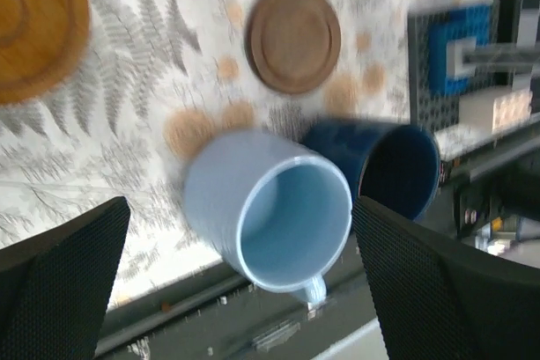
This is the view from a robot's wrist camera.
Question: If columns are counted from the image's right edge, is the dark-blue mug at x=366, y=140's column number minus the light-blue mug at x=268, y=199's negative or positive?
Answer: negative

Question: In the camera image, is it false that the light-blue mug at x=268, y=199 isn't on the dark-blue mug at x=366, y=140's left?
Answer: yes

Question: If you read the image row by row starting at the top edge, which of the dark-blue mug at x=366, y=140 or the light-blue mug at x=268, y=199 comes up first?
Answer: the dark-blue mug

